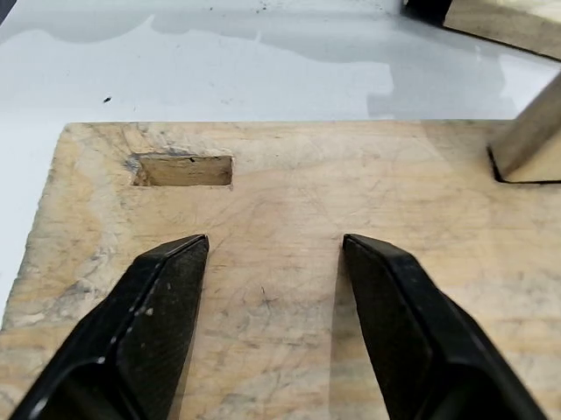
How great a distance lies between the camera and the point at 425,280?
2.52 inches

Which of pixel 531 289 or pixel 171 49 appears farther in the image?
pixel 171 49

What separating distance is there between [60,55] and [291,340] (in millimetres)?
214

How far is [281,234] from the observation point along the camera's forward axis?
4.03 inches

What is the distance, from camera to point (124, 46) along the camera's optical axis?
0.17 meters

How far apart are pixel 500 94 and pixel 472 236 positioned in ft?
0.34

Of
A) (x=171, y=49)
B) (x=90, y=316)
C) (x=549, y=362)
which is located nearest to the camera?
(x=90, y=316)

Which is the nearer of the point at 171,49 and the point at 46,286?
the point at 46,286

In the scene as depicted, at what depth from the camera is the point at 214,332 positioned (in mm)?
90

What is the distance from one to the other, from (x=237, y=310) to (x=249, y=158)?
0.06 meters

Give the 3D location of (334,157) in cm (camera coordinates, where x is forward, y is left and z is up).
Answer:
(11.3, -2.4, 3.0)

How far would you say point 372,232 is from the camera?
104mm

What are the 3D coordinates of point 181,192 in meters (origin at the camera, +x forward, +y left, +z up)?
(0.106, 0.039, 0.013)

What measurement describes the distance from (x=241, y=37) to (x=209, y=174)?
108 millimetres

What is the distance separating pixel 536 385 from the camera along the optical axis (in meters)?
0.08

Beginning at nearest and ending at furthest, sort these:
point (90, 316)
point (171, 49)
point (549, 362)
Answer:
point (90, 316) < point (549, 362) < point (171, 49)

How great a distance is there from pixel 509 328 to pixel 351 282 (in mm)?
55

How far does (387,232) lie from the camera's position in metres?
0.10

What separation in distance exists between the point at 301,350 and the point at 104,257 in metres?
0.08

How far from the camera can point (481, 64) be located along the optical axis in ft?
0.52

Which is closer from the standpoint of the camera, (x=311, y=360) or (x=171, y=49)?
(x=311, y=360)

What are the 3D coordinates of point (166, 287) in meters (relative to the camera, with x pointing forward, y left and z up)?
(0.070, 0.029, -0.016)

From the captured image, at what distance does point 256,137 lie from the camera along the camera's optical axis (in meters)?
0.12
